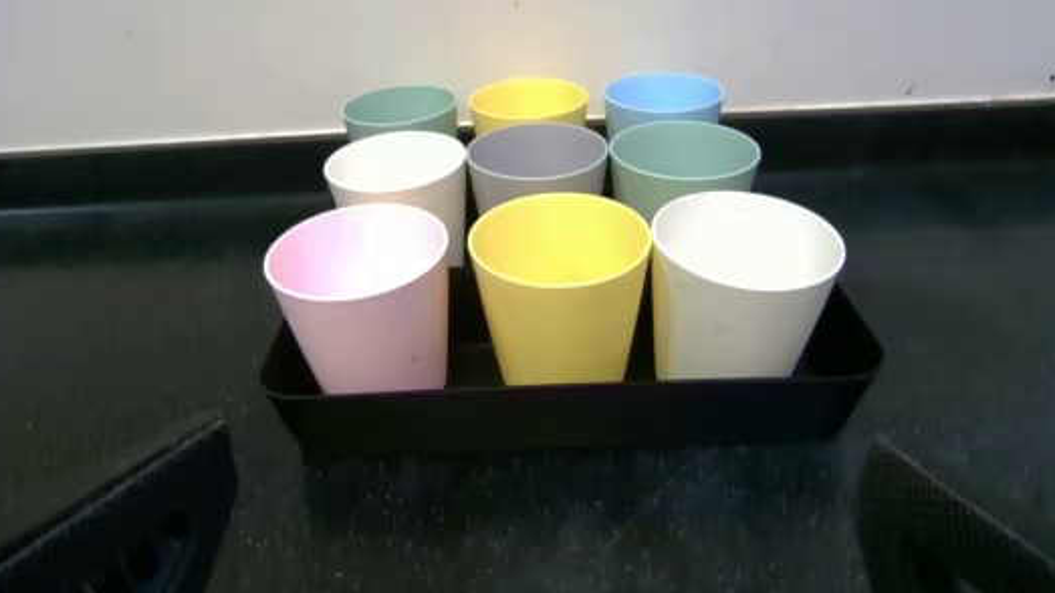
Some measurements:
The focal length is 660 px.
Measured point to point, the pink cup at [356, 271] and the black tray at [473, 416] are 8 cm apart.
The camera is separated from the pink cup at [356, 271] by 29 cm.
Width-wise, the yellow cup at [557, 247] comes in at 6 cm.
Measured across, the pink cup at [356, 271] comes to 7 cm.
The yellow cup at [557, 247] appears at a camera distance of 31 cm.
